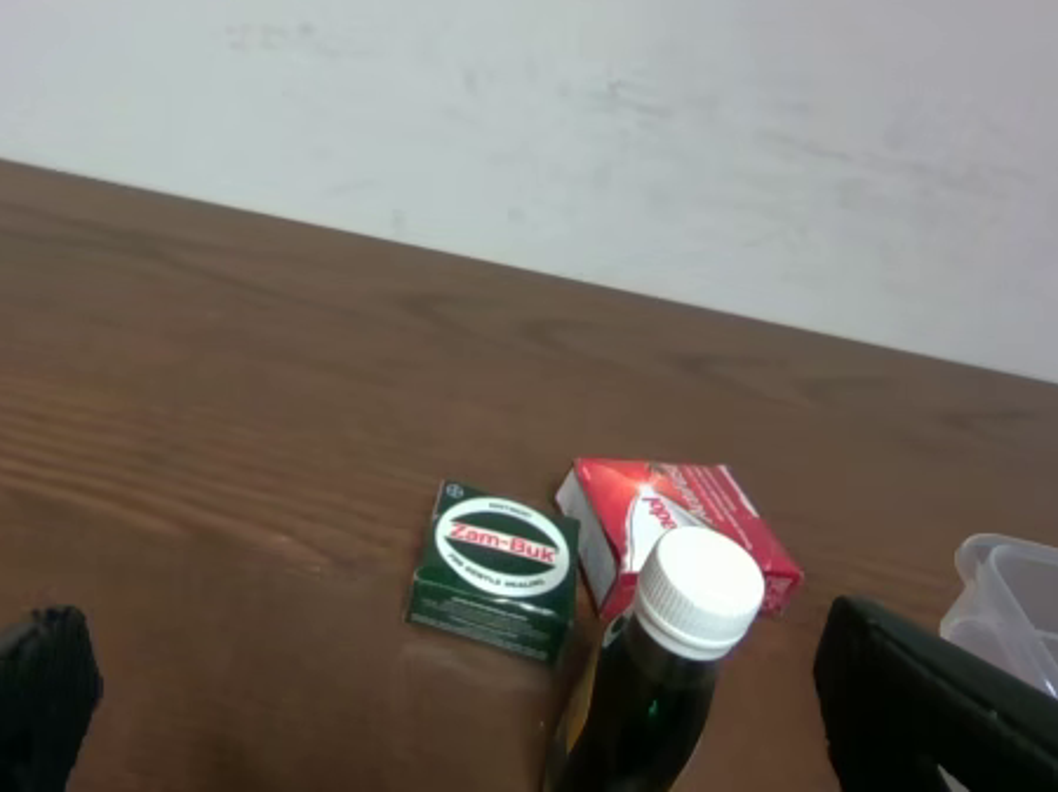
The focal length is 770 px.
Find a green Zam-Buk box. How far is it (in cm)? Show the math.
Pixel: (492, 579)
Opposite edges: (424, 549), (575, 594)
Size in pixels = √((575 − 424)² + (594 − 549)²) = 158 px
Actual size ≈ 6.1 cm
Depth = focal length × actual size ÷ size in pixels = 770 × 6.1 ÷ 158 = 29.7 cm
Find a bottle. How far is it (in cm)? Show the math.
Pixel: (628, 732)
Opposite edges: (600, 646), (710, 700)
Size in pixels = √((710 − 600)² + (700 − 646)²) = 123 px
Actual size ≈ 3.1 cm
Depth = focal length × actual size ÷ size in pixels = 770 × 3.1 ÷ 123 = 19.4 cm
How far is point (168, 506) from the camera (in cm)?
32.9
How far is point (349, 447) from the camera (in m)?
0.386
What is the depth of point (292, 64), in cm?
54.2
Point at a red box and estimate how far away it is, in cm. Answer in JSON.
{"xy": [633, 499], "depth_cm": 33.4}
